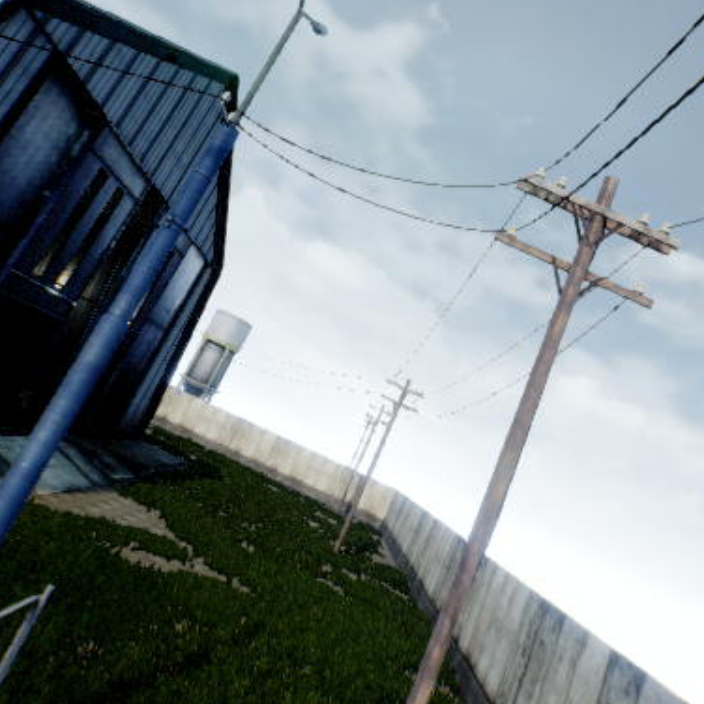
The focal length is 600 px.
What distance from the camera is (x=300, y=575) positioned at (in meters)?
23.7

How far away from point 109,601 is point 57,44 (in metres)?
13.8

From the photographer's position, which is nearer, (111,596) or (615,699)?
(615,699)

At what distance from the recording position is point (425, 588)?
2848 centimetres

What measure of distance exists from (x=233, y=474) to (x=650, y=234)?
39654mm

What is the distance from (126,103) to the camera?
1987 cm

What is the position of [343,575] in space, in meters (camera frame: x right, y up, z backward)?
(-0.26, -9.84, -28.05)

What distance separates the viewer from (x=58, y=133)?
1836 cm

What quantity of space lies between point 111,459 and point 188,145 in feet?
47.0

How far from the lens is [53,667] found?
414 inches

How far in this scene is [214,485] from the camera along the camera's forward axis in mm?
34506

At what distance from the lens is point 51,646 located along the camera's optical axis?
35.1 feet

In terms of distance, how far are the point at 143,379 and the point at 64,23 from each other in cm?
2047

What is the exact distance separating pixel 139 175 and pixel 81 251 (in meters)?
16.6

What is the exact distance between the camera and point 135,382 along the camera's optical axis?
108ft

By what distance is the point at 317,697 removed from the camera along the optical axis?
1341 cm

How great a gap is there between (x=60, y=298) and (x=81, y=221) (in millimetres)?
2961

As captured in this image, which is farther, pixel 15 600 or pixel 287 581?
pixel 287 581

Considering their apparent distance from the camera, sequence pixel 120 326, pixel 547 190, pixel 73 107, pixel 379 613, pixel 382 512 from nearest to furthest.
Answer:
pixel 120 326 → pixel 547 190 → pixel 73 107 → pixel 379 613 → pixel 382 512

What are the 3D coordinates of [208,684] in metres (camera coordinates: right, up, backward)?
(-2.59, -6.08, -12.05)

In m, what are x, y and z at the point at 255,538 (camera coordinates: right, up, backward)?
(-3.90, -7.61, -26.29)

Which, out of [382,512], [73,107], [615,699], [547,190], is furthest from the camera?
[382,512]
